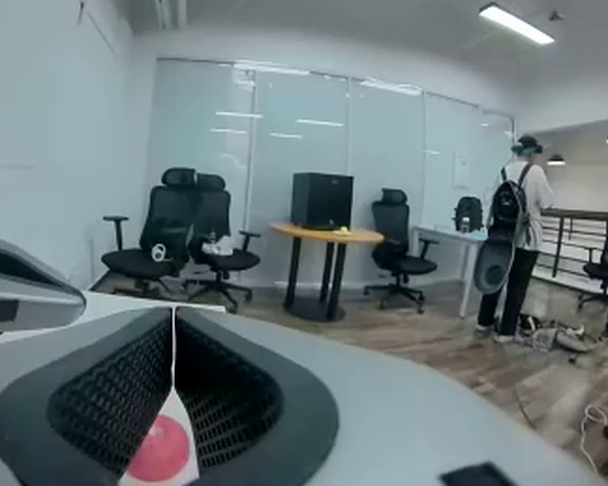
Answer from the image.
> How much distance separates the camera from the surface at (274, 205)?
2940 millimetres
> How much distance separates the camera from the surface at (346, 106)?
2991 millimetres
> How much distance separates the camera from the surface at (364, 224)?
3340 millimetres
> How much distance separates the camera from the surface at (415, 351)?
2238 millimetres
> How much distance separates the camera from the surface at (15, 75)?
575 millimetres
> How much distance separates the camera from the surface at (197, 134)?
2501 millimetres
